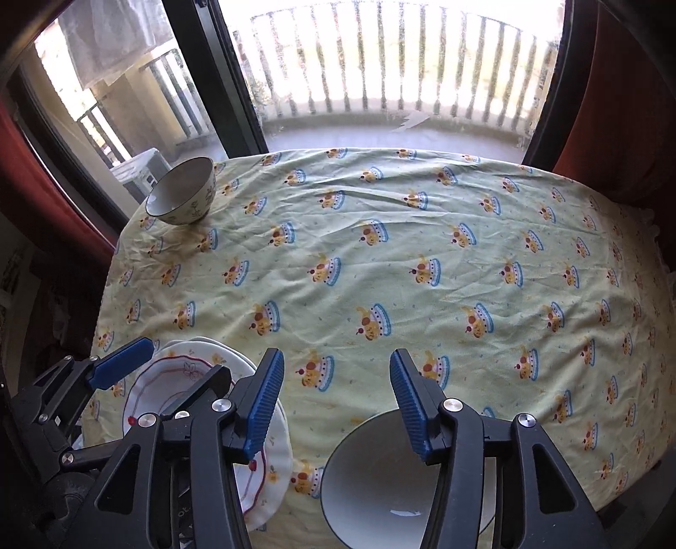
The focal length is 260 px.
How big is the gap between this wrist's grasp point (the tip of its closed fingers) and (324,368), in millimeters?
130

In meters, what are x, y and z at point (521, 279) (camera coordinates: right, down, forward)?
(0.233, -0.013, 0.267)

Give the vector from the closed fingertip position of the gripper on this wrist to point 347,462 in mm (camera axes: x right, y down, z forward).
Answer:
(6, 80, 19)

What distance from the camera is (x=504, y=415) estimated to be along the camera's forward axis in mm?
205

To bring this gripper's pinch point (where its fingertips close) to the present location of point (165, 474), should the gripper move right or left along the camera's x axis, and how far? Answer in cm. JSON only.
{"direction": "left", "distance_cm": 5.5}

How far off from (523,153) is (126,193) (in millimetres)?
1583

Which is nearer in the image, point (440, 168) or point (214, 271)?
point (214, 271)

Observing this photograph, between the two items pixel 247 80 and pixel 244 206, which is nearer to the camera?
pixel 244 206

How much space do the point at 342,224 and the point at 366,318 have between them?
0.129 m

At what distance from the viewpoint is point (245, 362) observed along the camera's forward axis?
0.727ft

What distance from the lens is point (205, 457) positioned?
52 millimetres

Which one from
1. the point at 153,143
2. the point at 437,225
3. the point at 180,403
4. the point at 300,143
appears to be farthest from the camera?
the point at 153,143

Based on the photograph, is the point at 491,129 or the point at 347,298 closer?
the point at 347,298

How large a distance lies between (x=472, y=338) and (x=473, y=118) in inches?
20.98

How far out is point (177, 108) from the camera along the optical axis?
1.615m

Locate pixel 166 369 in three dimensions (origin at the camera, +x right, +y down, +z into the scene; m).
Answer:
(-0.173, 0.081, 0.216)

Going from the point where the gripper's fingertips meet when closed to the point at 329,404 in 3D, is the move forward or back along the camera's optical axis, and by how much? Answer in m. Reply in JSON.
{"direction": "forward", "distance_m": 0.107}

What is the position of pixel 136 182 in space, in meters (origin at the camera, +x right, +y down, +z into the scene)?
(-1.098, -0.591, 1.031)

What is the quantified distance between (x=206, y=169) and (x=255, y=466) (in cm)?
39.5

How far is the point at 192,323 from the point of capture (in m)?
0.286

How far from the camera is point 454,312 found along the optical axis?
0.854ft

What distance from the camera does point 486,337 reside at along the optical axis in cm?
24.4

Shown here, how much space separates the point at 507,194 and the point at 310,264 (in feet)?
1.069

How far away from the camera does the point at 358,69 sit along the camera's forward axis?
407 millimetres

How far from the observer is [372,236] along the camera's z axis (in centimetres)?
31.4

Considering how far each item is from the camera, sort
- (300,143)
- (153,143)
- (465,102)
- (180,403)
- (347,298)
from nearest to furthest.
(180,403)
(347,298)
(465,102)
(300,143)
(153,143)

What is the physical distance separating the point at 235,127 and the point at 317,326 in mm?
516
